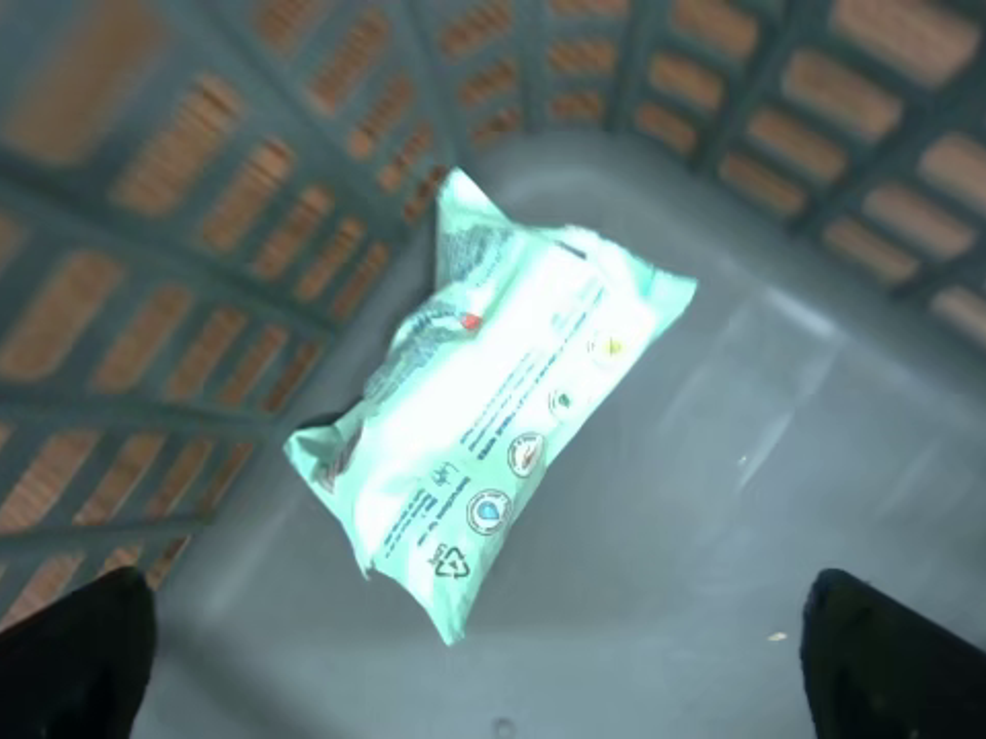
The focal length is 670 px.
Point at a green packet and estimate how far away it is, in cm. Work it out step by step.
Location: (545, 310)
Edges: (355, 552), (576, 228)
Apparent size = √((576 - 355)² + (552 - 228)²) = 392 px
Actual size ≈ 11.5 cm
Depth = focal length × actual size / apparent size = 670 × 11.5 / 392 = 19.7 cm
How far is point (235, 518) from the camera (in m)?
0.221
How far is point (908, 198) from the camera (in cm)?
15.8
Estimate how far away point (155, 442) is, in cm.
16.5
